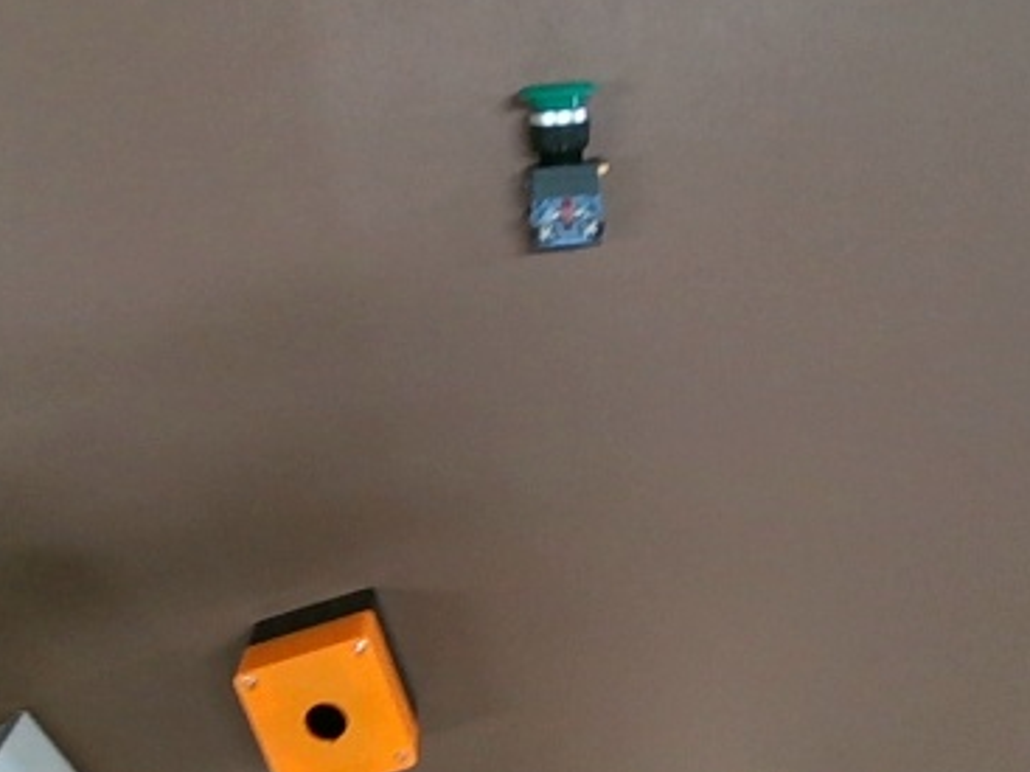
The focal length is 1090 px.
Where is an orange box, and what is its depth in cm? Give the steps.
Pixel: (321, 689)
Opposite edges: (250, 722), (399, 674)
Span in pixels = sqrt((399 - 250)^2 + (722 - 674)^2) = 157 px
Physical span ≈ 8.0 cm
Depth = focal length * physical span / span in pixels = 1090 * 8.0 / 157 = 55.5 cm
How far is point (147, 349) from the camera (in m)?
0.56
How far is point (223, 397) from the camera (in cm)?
57.0
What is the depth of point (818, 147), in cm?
54.5
